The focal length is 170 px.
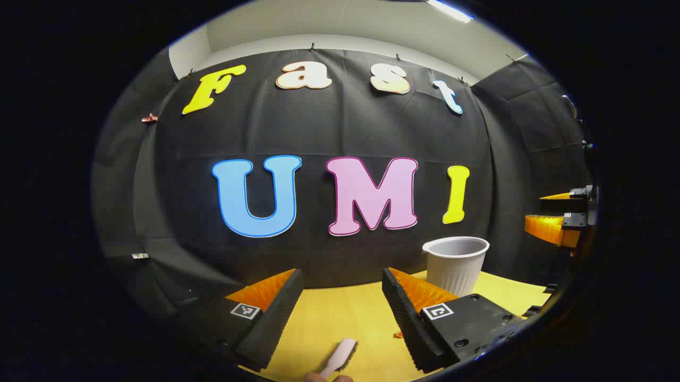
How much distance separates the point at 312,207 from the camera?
0.594 metres

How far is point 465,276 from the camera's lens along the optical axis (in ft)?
1.177

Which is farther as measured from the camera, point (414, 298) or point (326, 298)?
point (326, 298)

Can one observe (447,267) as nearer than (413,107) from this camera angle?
Yes

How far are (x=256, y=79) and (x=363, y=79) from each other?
488mm

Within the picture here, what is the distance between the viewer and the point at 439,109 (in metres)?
0.647

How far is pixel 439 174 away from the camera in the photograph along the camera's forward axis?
659 millimetres

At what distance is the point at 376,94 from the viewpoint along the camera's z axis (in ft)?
1.971

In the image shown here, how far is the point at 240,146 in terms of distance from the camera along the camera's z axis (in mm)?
529

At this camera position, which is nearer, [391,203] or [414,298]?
[414,298]

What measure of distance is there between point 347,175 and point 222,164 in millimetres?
476

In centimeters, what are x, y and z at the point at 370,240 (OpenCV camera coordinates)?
(12.0, 20.5, 63.3)

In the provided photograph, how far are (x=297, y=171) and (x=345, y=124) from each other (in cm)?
26.4

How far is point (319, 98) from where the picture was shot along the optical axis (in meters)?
0.568

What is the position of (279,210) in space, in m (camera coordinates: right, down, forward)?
(-0.209, 0.066, 0.565)

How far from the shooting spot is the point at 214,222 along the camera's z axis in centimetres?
53.6

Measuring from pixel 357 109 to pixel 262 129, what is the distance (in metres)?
0.371
